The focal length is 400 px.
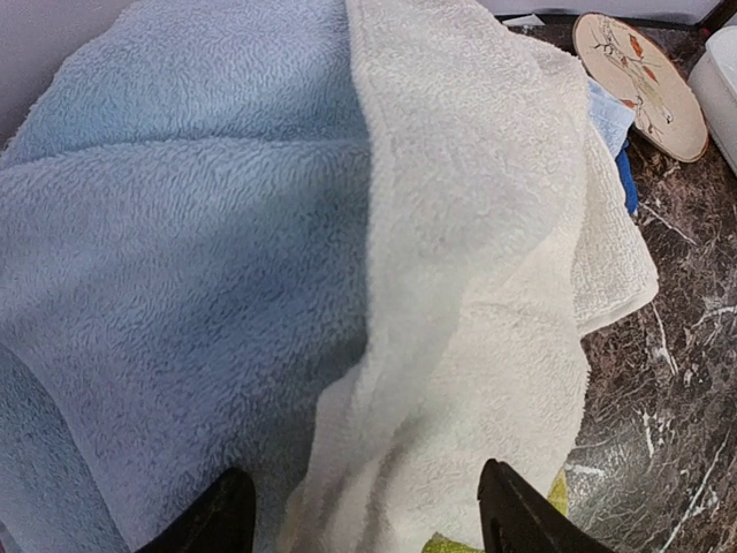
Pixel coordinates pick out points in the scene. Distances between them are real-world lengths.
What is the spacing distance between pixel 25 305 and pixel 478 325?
0.437 feet

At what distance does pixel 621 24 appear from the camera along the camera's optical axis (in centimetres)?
33.3

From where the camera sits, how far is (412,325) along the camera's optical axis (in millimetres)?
78

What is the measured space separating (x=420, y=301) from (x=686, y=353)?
0.330m

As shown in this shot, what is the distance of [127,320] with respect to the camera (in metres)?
0.091

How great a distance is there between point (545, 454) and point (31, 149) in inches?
7.47

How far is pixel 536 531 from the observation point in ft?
0.201

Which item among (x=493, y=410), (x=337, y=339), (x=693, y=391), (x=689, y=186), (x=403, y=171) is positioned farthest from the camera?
(x=689, y=186)

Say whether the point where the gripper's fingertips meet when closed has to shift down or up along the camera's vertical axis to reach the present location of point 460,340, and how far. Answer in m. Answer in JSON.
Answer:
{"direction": "up", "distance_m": 0.035}

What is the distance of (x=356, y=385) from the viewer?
0.069 m

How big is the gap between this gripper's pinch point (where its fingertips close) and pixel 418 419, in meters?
0.026

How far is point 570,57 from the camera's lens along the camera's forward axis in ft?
0.400

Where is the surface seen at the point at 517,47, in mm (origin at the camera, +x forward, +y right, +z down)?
(105, 51, -74)

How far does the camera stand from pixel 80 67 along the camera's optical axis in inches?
3.11

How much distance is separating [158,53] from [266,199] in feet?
0.172

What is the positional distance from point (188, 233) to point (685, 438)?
381 mm

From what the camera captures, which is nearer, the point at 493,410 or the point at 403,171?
the point at 403,171

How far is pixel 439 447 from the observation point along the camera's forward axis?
11.4cm

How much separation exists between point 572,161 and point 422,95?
54 millimetres

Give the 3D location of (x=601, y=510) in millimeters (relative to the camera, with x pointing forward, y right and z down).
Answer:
(214, 176, 169)

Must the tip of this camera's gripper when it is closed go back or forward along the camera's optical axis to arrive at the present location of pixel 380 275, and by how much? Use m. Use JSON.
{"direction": "back", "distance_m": 0.022}

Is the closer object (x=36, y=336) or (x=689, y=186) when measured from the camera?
(x=36, y=336)

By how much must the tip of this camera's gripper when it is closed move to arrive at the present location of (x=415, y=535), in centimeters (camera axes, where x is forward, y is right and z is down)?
(2.4, 1.7, 3.5)

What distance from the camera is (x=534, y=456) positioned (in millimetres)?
124

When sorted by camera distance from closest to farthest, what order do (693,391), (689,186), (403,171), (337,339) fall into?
(403,171) < (337,339) < (693,391) < (689,186)

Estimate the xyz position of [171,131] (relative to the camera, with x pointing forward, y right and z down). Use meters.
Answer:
(0.087, -0.047, -0.037)

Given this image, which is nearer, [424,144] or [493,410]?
[424,144]
